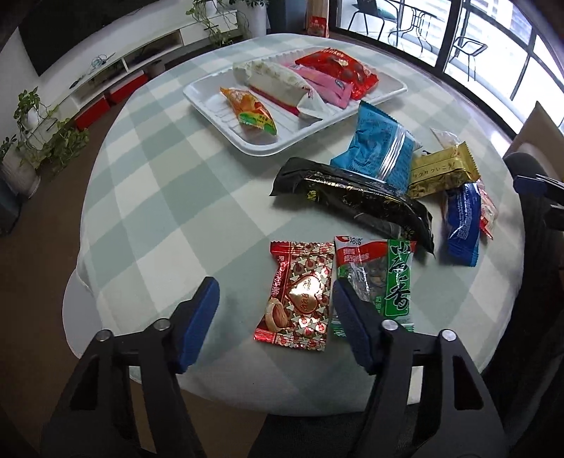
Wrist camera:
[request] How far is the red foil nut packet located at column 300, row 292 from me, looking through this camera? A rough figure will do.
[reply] 5 inches.
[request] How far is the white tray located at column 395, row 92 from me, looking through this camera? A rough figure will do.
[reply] 9 inches.
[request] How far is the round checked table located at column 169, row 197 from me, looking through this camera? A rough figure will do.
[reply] 8 inches.
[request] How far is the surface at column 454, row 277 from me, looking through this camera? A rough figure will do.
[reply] 5 inches.
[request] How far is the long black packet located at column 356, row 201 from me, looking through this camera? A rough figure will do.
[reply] 6 inches.
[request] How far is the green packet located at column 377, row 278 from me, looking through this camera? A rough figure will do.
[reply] 5 inches.
